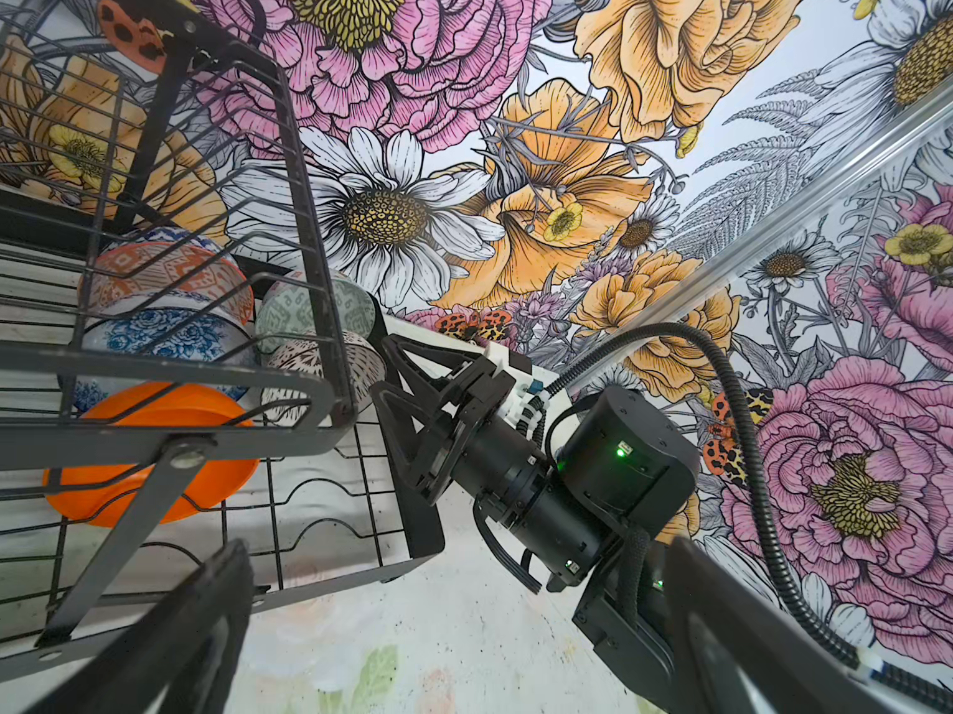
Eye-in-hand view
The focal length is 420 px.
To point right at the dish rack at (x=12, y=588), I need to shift 24.7 centimeters to the left and 13.5 centimeters down.
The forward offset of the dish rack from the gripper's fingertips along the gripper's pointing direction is 8.3 centimeters.
